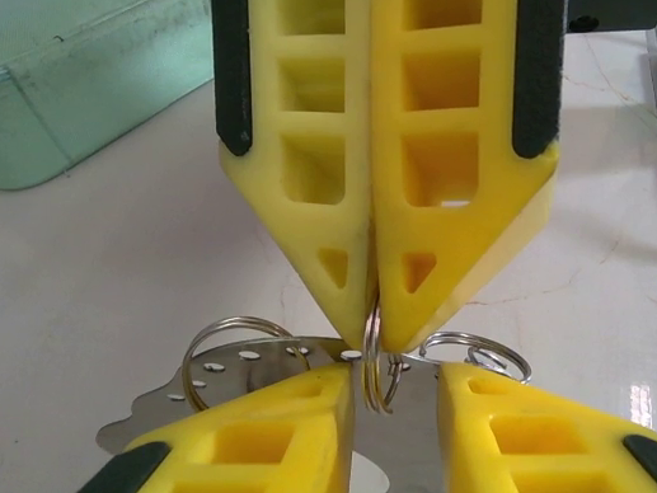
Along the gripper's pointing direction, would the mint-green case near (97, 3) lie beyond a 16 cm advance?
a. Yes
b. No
a.

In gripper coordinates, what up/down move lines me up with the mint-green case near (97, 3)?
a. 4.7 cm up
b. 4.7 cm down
a.

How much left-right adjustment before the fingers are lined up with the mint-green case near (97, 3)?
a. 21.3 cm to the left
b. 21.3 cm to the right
a.

